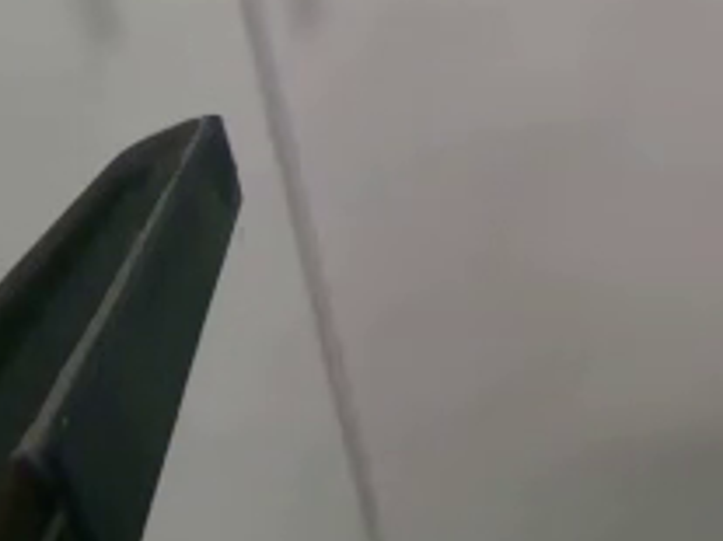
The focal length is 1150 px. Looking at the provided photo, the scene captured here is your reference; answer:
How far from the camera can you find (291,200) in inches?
19.59

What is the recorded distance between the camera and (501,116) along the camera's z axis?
468 mm

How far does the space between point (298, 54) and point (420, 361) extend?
0.181 metres

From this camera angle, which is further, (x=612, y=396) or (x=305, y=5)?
(x=612, y=396)

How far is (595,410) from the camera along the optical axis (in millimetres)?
593

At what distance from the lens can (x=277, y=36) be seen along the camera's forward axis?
0.444 m

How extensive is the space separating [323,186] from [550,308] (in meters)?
0.128

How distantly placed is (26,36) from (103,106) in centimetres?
3.8

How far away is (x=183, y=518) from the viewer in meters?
0.651

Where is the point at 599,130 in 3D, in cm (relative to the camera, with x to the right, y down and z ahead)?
(10.0, -5.9, 47.2)

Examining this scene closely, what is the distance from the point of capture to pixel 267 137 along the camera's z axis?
1.561ft

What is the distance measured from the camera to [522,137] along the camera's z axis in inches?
18.69

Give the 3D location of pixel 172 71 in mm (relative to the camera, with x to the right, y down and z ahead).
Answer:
(-70, -77, 455)

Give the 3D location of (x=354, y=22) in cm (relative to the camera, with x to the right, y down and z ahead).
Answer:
(-0.2, -9.5, 43.9)

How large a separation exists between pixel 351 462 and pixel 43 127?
24.4cm

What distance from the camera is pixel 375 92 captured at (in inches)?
18.10

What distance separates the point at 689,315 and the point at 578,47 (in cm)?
17.0

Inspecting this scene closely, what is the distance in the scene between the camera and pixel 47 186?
495 mm

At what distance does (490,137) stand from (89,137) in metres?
0.160
